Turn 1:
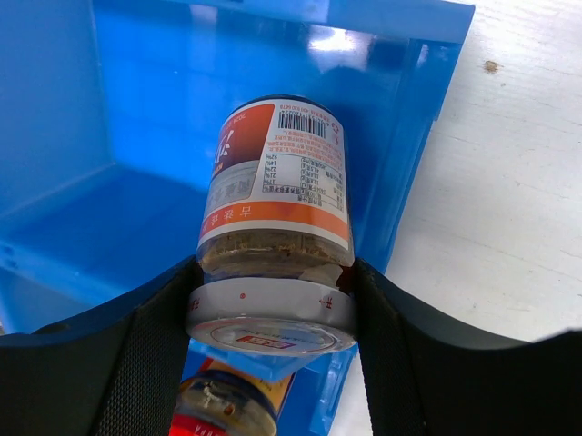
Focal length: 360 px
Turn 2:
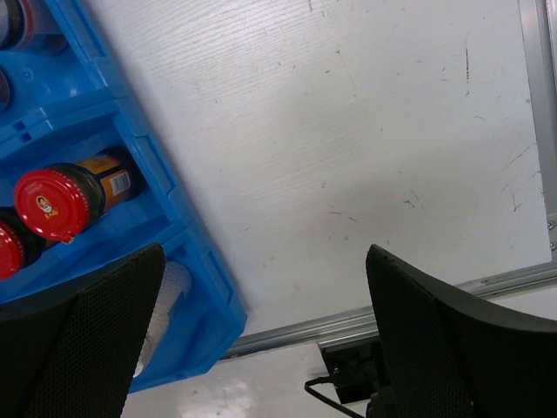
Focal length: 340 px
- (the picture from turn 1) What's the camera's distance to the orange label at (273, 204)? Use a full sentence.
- The distance from the camera to the orange label at (273, 204) is 12.4 cm.
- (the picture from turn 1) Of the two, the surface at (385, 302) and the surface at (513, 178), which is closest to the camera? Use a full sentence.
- When the surface at (385, 302) and the surface at (513, 178) are compared by distance to the camera, the closer is the surface at (385, 302).
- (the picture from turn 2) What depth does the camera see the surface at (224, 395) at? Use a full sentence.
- The distance between the lens and the surface at (224, 395) is 53.8 cm.
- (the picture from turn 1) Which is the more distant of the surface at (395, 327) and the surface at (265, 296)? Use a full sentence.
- Comparing the surface at (265, 296) and the surface at (395, 327), the more distant object is the surface at (265, 296).
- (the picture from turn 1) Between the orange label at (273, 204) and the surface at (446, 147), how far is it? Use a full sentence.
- The 3D distance between the surface at (446, 147) and the orange label at (273, 204) comes to 12.5 cm.
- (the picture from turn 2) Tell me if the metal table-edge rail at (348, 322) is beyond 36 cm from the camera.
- yes
